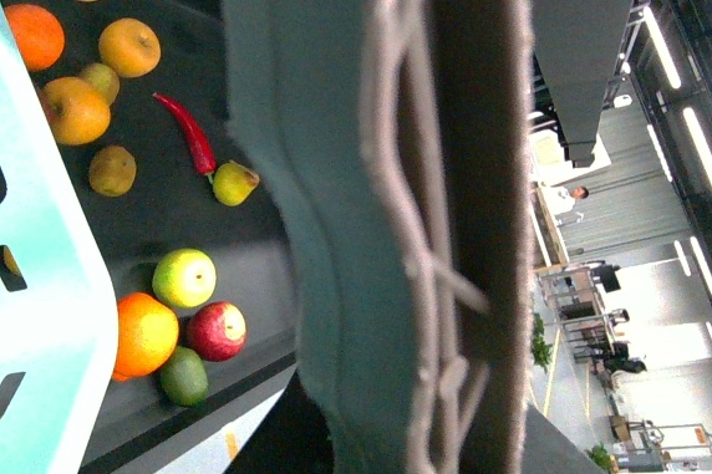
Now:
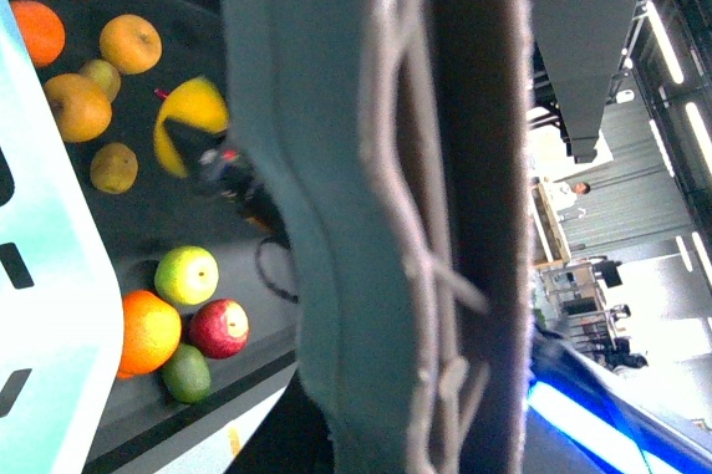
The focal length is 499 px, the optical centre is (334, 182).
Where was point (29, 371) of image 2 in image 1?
[22, 374]
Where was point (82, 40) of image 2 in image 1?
[81, 44]
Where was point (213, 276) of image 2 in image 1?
[211, 279]
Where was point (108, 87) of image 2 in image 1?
[107, 90]
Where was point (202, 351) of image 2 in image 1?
[199, 354]
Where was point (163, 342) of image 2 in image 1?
[160, 344]
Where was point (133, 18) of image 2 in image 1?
[133, 21]
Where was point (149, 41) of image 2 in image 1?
[149, 45]
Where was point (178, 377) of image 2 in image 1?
[175, 380]
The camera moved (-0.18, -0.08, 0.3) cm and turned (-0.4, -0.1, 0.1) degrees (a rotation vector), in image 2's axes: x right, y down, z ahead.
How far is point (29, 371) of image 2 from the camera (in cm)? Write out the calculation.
Match in image 1: (22, 374)
Lens distortion: small
With the camera's turn undone = (22, 374) rotated by (0.4, 0.1, -0.1) degrees = (24, 370)
Disparity in x = 24 - 29 = -5 px, too small to triangulate
Depth ≈ 22.4 cm
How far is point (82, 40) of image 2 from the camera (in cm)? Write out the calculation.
Match in image 1: (81, 44)
Lens distortion: small
With the camera's turn undone = (81, 44) rotated by (0.4, 0.1, -0.1) degrees = (81, 41)
Disparity in x = 81 - 82 = -1 px, too small to triangulate
Depth ≈ 65.7 cm
